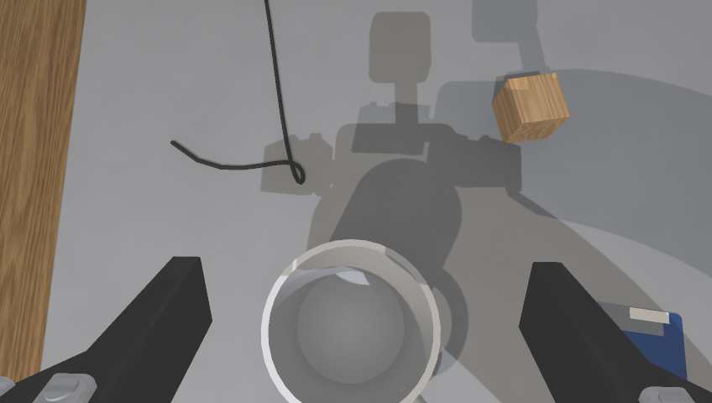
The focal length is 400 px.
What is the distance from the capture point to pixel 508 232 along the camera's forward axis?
0.278 m

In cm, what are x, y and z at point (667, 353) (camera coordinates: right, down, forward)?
(19.9, 9.7, 25.6)

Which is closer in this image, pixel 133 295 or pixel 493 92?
pixel 133 295

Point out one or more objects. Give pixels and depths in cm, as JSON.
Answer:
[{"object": "cube", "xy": [530, 108], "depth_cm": 26.7}, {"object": "mug", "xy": [351, 327], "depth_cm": 25.5}]

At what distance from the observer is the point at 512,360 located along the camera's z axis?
0.254m

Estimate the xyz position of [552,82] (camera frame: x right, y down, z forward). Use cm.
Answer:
(13.4, -8.1, 27.3)

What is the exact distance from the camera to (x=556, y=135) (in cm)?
30.0

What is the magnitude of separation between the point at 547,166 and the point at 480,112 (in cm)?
6.2

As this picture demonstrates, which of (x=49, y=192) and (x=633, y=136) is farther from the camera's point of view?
(x=49, y=192)

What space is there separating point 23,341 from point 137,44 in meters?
1.162

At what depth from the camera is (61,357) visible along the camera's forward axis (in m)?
0.251

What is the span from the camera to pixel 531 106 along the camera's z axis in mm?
268

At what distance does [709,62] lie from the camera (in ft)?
1.049

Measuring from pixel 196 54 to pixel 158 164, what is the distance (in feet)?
0.313

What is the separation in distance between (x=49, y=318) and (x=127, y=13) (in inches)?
9.39

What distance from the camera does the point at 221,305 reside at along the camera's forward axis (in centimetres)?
26.1

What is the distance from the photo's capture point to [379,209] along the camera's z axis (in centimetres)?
28.1

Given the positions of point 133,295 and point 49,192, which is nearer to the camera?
point 133,295
